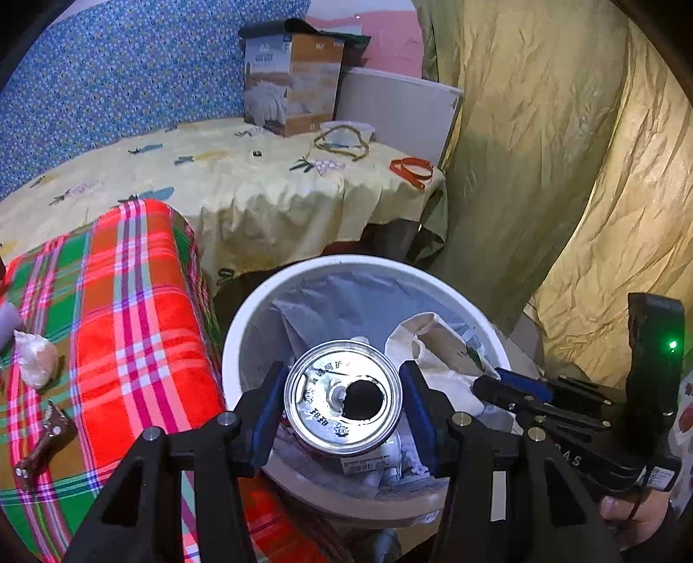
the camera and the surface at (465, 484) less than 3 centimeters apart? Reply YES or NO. NO
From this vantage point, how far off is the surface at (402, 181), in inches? 29.0 inches
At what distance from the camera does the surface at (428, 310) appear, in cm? 28.0 centimeters
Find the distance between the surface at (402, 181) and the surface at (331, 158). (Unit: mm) 233 millimeters
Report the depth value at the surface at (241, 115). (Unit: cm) 110.7 centimeters
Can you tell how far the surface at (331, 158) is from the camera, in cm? 75.8 centimeters
